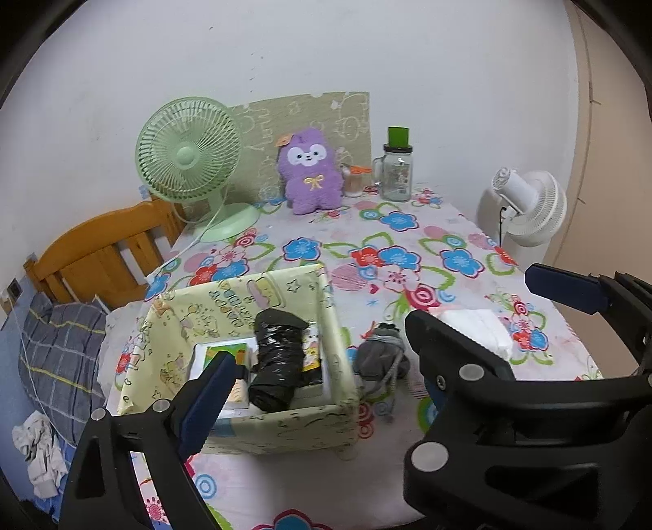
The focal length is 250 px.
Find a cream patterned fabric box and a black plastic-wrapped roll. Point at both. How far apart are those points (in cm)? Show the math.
Cream patterned fabric box: at (285, 420), depth ≈ 13.7 cm
Black plastic-wrapped roll: at (277, 359), depth ≈ 20.8 cm
Offset across the image ≈ 2.6 cm
Depth offset = 20.8 - 13.7 = 7.1 cm
Straight-line distance = sqrt(offset across the image^2 + depth offset^2) = sqrt(2.6^2 + 7.1^2) = 7.6 cm
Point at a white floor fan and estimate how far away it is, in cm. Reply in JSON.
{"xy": [526, 208], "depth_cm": 60.2}
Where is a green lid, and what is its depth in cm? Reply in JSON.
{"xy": [399, 137], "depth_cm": 49.0}
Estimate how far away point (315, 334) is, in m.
0.27
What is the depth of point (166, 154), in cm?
33.7
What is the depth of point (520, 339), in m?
0.26
